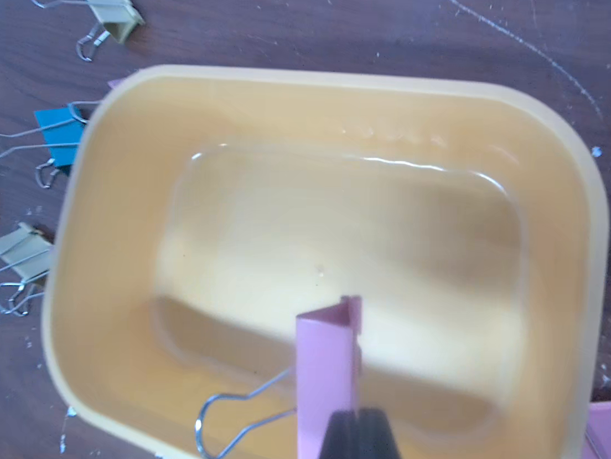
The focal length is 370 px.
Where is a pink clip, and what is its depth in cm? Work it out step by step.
Position in the image: (326, 328)
Endpoints: (296, 382), (356, 382)
Size in the image = 356 − 296 = 60 px
True size ≈ 2.0 cm
Distance = focal length × true size ÷ size in the image = 370 × 2.0 ÷ 60 = 12.3 cm
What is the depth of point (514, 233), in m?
0.196
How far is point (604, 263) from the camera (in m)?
0.129
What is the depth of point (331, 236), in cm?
22.3
